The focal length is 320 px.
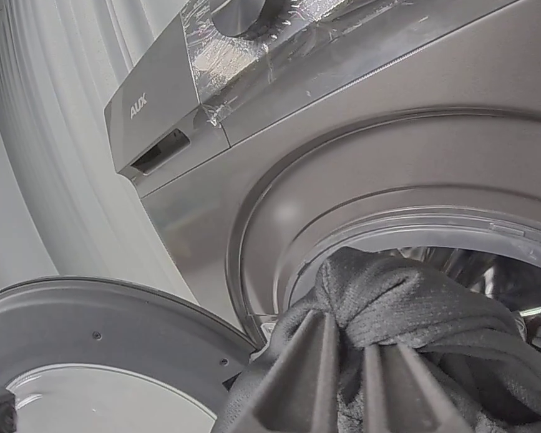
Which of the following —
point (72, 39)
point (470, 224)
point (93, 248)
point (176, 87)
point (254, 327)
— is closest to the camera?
point (470, 224)

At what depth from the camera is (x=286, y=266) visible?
30.2 centimetres

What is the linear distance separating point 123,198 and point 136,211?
0.10m

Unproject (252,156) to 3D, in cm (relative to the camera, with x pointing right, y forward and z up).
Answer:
(-1.4, 24.7, 4.5)

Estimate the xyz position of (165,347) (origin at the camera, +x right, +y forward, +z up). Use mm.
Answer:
(-109, 336, -136)

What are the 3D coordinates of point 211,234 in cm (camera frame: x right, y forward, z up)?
(-5.9, 33.9, -1.9)

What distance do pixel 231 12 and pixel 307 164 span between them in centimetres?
11.5

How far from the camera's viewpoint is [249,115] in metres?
0.23

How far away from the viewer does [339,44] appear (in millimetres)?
159

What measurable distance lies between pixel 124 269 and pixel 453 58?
207.5cm

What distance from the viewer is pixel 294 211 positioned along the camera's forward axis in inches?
10.27

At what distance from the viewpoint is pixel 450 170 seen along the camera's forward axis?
0.17 m

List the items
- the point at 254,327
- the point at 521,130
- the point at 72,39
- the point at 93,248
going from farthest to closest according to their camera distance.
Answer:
the point at 93,248 → the point at 72,39 → the point at 254,327 → the point at 521,130

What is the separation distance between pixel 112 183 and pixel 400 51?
5.461 ft

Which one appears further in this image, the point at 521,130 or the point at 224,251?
the point at 224,251

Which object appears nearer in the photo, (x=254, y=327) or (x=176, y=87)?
(x=176, y=87)

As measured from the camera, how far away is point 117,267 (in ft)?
6.51

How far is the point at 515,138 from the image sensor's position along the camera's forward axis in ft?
0.43

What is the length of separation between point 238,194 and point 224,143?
0.05 metres

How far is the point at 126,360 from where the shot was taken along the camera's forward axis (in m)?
0.33

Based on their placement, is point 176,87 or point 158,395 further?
point 158,395

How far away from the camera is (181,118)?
0.27 m

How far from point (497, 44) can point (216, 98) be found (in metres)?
0.19
